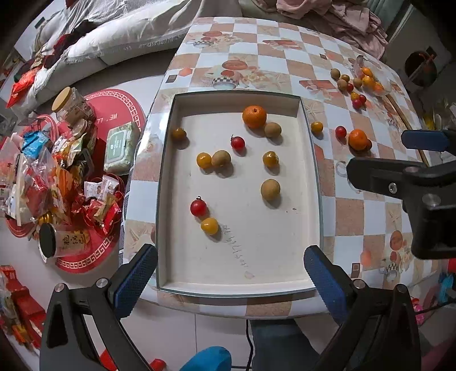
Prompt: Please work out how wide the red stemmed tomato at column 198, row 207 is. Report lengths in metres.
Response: Best guess: 0.022 metres.

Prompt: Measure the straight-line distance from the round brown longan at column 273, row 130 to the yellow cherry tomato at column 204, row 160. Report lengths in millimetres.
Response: Close to 109 millimetres.

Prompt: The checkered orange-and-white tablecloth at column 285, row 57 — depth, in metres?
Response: Looks like 0.301 metres.

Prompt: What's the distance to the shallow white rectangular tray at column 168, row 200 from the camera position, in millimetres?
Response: Approximately 237 millimetres.

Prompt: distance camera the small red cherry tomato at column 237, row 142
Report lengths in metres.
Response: The camera is 0.238 metres from the small red cherry tomato at column 237, row 142.

